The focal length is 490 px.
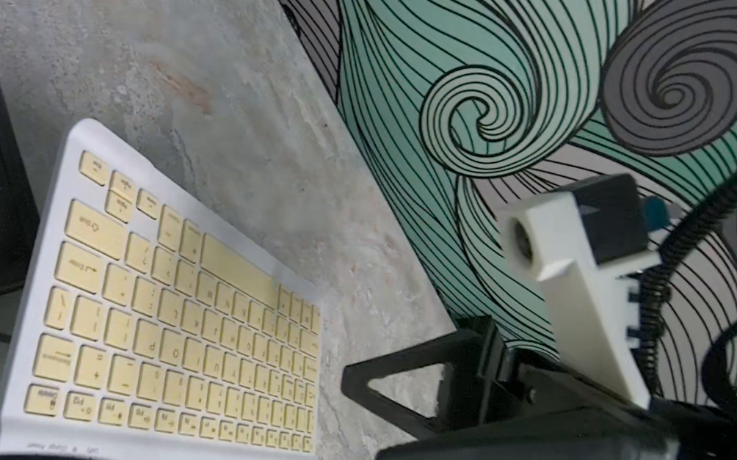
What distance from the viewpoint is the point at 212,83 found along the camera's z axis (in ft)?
1.145

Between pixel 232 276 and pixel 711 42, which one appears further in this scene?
pixel 711 42

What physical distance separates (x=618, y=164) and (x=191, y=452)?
0.452m

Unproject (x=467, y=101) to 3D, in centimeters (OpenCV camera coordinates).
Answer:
(8.9, -11.5, 51.9)

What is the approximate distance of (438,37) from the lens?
1.617ft

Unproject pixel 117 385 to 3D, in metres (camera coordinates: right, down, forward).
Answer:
(-0.106, 0.062, 0.189)

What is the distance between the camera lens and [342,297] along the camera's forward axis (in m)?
0.421

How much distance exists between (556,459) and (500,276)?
453 mm

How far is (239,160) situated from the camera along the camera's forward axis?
35.4cm

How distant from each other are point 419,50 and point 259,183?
0.225 metres

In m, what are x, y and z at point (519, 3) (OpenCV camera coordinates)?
(0.118, -0.176, 0.461)

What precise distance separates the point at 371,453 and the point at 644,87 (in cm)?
36.3

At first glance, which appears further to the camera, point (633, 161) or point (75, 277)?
point (633, 161)

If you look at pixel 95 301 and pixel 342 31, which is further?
pixel 342 31

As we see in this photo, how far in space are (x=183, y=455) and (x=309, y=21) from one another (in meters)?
0.423

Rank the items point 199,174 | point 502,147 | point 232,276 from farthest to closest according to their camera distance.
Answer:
point 502,147 > point 199,174 > point 232,276

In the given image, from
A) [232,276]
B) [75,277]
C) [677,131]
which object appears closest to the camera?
[75,277]

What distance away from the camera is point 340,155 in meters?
0.464

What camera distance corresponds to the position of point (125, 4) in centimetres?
29.9

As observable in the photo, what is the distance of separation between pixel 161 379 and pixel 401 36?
39.4cm

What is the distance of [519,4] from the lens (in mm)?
461

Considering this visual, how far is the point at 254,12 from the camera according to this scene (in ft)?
1.320

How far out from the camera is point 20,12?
0.241 metres
